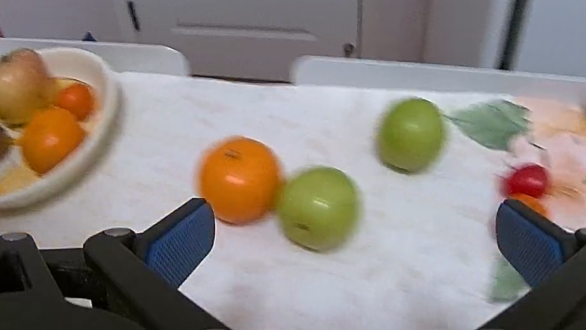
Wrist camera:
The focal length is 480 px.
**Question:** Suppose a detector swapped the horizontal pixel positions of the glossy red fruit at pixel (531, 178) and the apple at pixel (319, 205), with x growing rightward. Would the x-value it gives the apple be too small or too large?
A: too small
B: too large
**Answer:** B

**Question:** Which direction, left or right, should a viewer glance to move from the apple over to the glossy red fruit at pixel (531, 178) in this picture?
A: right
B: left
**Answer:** A

